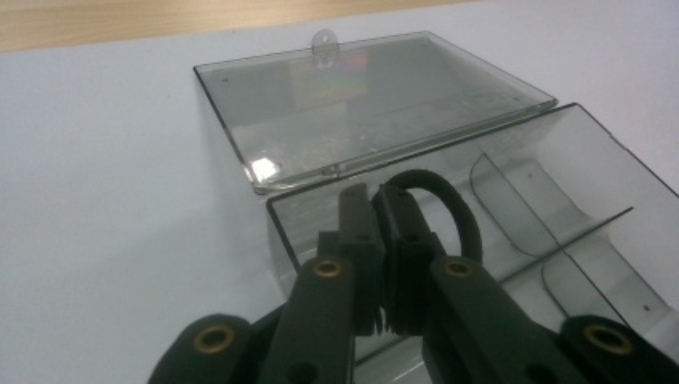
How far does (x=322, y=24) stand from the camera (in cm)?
26.3

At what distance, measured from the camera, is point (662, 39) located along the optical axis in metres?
0.36

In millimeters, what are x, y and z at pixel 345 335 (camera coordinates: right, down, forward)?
(1, 23, 55)

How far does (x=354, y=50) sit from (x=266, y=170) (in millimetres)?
124

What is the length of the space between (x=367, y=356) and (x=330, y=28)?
0.745 ft

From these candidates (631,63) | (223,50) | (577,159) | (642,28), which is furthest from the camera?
(642,28)

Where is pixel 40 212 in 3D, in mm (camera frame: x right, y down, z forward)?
(-131, 9, 151)

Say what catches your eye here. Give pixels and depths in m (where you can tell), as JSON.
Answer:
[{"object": "box wall", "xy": [609, 151], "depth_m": 0.184}, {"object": "lid", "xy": [369, 103], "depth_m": 0.224}, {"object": "black ring", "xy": [460, 212]}]

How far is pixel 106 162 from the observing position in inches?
6.68

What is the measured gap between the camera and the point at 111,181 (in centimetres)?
16.5

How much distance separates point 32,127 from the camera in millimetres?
173

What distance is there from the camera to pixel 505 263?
0.18 m

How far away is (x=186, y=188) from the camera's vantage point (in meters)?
0.17

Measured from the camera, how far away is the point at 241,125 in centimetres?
19.4

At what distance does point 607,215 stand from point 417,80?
0.14 meters

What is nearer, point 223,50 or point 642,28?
point 223,50

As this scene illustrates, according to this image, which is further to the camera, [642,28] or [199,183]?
[642,28]

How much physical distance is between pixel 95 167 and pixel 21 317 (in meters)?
0.07
